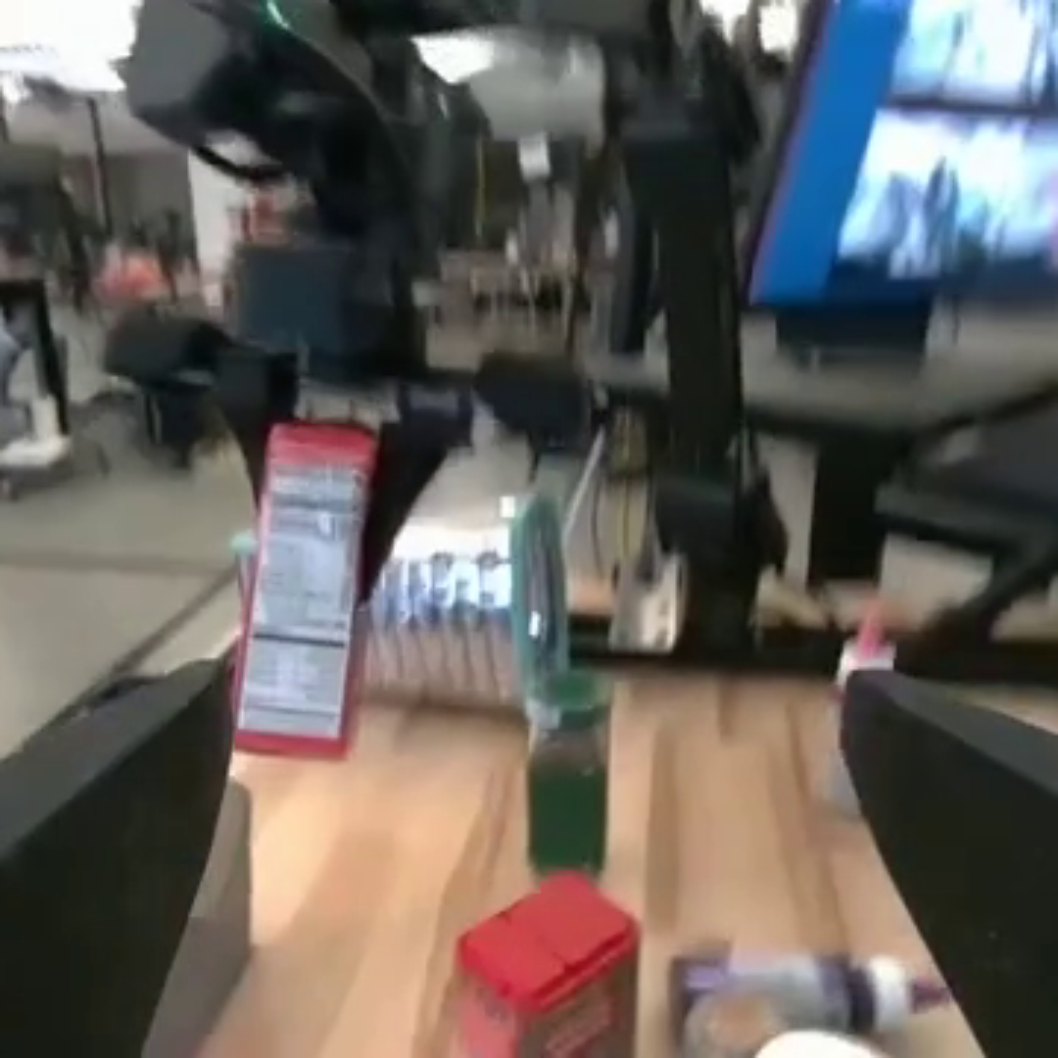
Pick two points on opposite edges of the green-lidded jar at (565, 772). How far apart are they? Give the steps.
True size: about 4.2 cm
Edges: (527, 772), (606, 772)
Size in pixels = 606 - 527 = 79 px
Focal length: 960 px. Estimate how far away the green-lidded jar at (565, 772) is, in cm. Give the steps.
Distance from the camera = focal length * true size / size in pixels = 960 * 4.2 / 79 = 51.0 cm
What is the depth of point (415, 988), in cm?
38.2
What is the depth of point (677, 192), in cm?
58.7
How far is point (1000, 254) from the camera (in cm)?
106.7
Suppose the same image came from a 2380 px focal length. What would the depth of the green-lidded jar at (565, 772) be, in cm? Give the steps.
Distance from the camera = focal length * true size / size in pixels = 2380 * 4.2 / 79 = 126.5 cm
